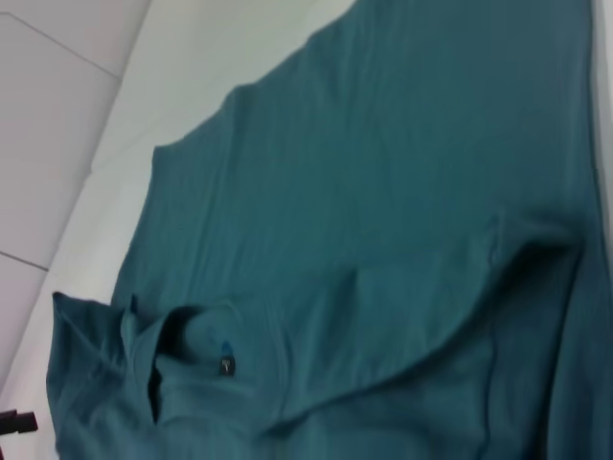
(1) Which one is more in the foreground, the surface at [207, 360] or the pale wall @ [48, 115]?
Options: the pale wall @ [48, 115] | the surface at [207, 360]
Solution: the surface at [207, 360]
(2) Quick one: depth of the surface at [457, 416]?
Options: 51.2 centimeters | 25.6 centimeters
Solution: 25.6 centimeters
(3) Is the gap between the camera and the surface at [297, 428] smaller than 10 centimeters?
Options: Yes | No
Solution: No
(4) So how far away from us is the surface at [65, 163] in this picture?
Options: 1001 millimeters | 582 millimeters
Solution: 1001 millimeters
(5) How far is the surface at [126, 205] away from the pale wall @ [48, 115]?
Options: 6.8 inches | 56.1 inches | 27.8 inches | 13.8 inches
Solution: 13.8 inches
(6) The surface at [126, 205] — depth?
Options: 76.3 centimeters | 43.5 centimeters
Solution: 76.3 centimeters
